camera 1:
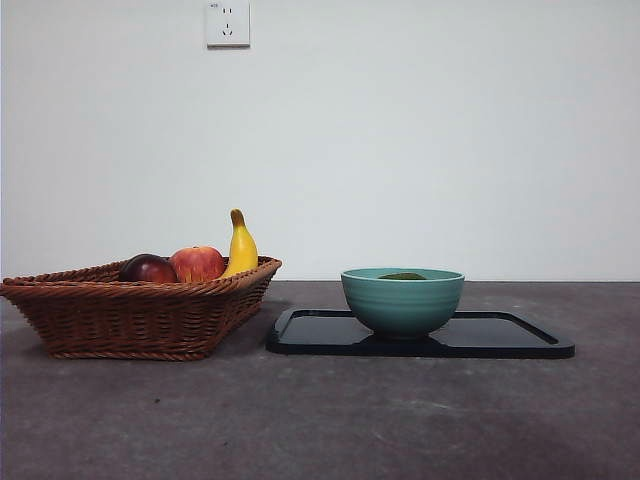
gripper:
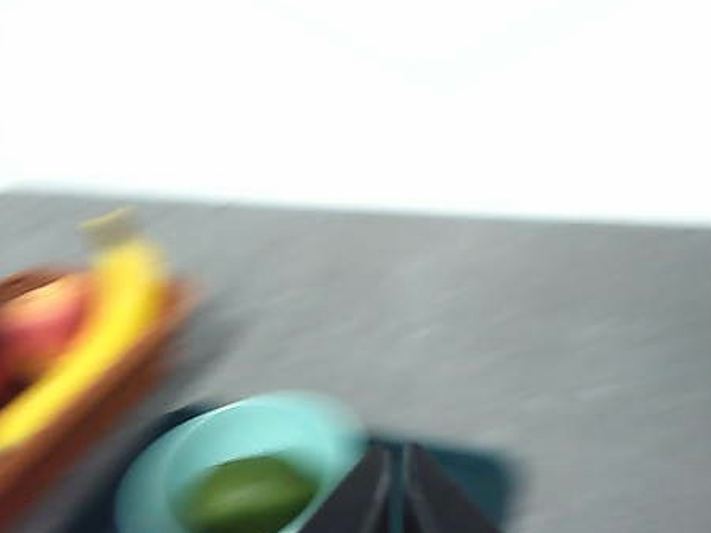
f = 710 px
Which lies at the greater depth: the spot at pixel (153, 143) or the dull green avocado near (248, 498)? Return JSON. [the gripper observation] {"estimate": "spot at pixel (153, 143)"}
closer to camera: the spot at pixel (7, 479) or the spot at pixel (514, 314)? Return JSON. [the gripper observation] {"estimate": "spot at pixel (7, 479)"}
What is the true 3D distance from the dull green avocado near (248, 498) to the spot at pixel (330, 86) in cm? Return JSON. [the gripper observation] {"estimate_cm": 49.7}
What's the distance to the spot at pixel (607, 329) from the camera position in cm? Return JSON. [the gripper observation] {"estimate_cm": 57.1}
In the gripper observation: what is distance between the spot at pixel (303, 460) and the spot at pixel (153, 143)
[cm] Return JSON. {"estimate_cm": 58.9}
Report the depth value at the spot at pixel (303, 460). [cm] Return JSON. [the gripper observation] {"estimate_cm": 42.4}
